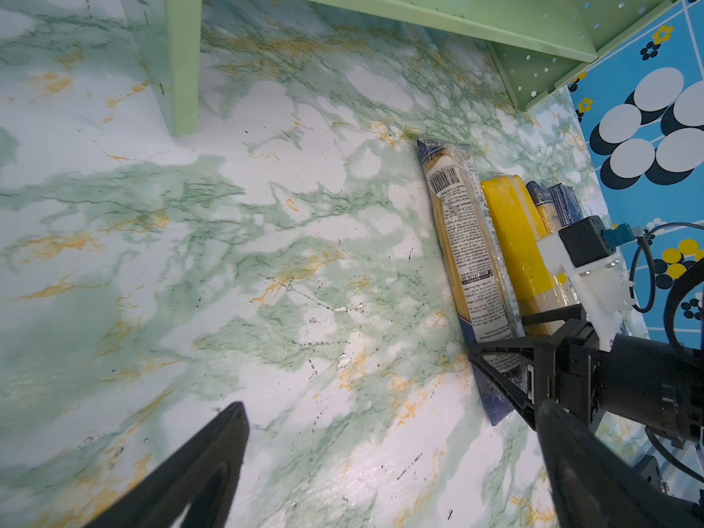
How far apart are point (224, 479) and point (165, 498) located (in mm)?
24

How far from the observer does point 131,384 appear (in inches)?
6.99

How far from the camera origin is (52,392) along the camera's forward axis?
165 millimetres

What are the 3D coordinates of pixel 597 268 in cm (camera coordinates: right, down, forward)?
(18.8, 0.3, 20.7)

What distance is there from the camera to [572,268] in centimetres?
21.5

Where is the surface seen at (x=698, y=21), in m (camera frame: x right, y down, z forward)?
(0.654, -0.430, 0.463)

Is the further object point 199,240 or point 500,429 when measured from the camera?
point 500,429

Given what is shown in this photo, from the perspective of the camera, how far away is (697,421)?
16.3 centimetres

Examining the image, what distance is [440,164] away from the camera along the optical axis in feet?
1.017

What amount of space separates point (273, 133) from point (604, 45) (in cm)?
46.5

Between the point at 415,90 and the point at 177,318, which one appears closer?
the point at 177,318

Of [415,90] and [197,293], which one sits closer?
[197,293]

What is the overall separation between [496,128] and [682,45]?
471 mm

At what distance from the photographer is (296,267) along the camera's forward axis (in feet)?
0.764

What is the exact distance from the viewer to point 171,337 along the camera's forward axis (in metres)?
0.190

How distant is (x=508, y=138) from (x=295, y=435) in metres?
0.465

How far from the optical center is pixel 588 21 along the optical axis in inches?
14.35

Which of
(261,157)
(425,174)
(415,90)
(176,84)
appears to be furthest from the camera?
(415,90)

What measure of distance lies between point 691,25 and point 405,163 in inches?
27.25

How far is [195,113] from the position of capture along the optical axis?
189mm

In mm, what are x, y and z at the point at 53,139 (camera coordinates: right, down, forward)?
(-165, -66, 185)

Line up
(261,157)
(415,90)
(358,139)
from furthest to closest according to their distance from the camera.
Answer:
(415,90) → (358,139) → (261,157)

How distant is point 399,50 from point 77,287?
37.1 cm
